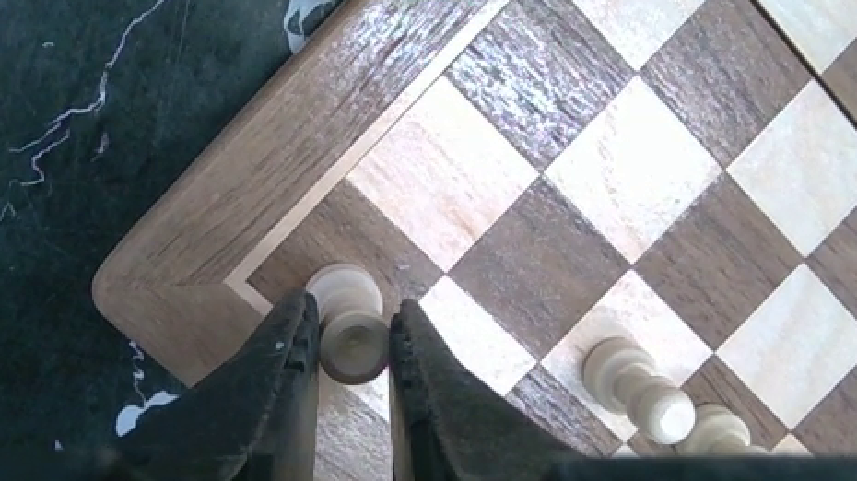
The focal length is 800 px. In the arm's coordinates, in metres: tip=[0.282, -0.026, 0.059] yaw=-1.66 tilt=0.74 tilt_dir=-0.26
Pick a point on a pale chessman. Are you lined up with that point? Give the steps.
Pale chessman: at (343, 293)
Spot straight below the gripper: (352, 314)
Error right in the image ≈ 0.000 m
Error up in the image ≈ 0.001 m
Image right, in the arm's axes = (cos(yaw), sin(yaw)) = (cos(-1.66), sin(-1.66)) = (-0.089, -0.996)
Image up, in the arm's axes = (-sin(yaw), cos(yaw)) = (0.996, -0.089)
Move = error right × image right + error up × image up = 0.000 × (-0.089, -0.996) + 0.001 × (0.996, -0.089) = (0.001, 0.000) m
Target = tip + move = (0.282, -0.026) + (0.001, 0.000) = (0.283, -0.026) m
Length of the move = √(0.001² + 0.000²) = 0.001 m
Lined up (within 0.02 m)? 0.001 < 0.02, so yes
